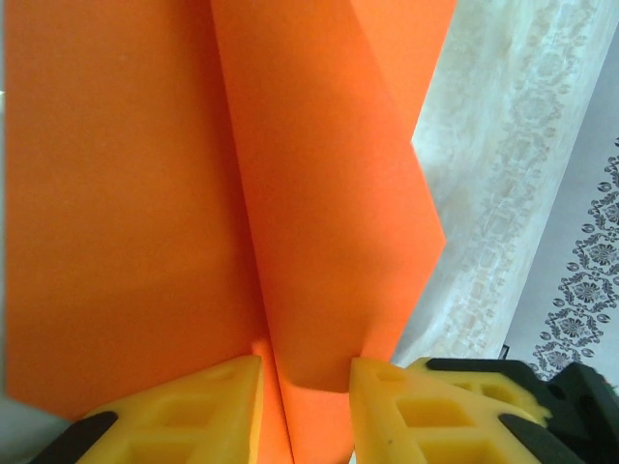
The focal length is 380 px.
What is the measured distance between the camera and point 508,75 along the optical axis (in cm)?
18.1

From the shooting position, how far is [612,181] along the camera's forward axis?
501mm

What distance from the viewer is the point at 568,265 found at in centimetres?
55.1

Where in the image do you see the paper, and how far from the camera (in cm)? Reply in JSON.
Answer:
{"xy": [318, 242], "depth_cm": 7.9}

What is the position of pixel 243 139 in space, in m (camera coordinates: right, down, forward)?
(-0.011, -0.018, 0.070)

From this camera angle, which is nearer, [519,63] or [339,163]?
[339,163]

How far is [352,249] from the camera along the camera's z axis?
81 mm

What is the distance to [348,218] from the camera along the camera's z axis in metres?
0.077

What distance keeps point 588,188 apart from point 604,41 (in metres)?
0.207

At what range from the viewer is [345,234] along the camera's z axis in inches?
3.11

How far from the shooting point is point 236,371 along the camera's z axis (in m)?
0.080

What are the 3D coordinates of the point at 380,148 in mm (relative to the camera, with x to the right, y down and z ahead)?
(15, -17, 73)

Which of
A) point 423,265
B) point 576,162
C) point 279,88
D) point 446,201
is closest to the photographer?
point 279,88

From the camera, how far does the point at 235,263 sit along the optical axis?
0.078m

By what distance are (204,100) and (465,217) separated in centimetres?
17.1

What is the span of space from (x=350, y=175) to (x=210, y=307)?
0.038m

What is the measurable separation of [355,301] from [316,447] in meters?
0.057

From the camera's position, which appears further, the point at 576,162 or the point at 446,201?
the point at 576,162
